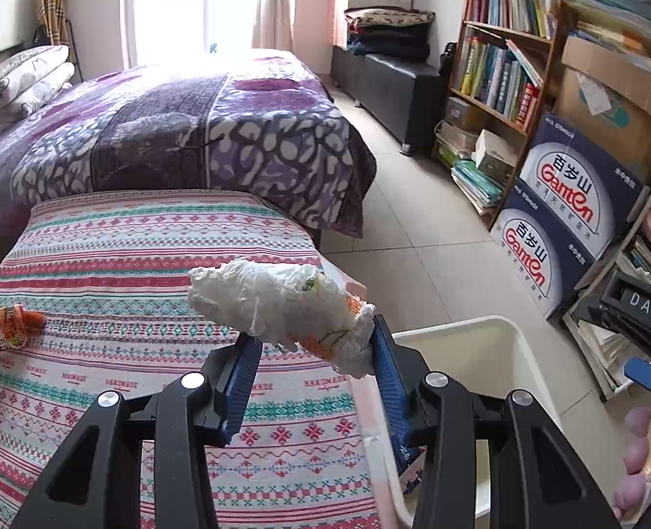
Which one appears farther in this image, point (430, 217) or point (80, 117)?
point (430, 217)

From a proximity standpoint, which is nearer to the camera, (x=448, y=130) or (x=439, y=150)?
(x=448, y=130)

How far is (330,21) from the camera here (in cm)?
173.9

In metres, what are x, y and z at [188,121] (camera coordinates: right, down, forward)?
(-0.265, -0.276, 0.480)

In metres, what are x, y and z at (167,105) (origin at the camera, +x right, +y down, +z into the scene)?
(-0.364, -0.366, 0.542)

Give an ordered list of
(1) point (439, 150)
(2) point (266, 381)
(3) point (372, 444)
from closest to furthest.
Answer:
(3) point (372, 444) → (2) point (266, 381) → (1) point (439, 150)

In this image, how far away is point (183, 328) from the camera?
0.290m

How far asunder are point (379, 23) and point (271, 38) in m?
0.959

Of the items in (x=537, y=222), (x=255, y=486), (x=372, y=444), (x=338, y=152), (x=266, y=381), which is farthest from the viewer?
(x=537, y=222)

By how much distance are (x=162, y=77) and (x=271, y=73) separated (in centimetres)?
48.0

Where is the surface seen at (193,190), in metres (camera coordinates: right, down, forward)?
(-0.232, -0.129, 0.474)

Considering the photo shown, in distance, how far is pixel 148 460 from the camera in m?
0.186

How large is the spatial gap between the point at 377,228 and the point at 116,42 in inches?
102.88

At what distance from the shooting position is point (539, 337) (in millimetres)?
624

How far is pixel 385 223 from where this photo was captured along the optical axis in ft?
2.886

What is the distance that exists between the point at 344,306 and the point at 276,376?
0.201 metres

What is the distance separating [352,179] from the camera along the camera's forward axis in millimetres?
564

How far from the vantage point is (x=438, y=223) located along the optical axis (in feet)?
2.977

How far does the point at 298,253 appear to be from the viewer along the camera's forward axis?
0.396m

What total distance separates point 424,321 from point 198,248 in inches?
19.98

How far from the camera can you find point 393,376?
7.9 centimetres

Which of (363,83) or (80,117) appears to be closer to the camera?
(80,117)

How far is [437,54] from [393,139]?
68.6cm
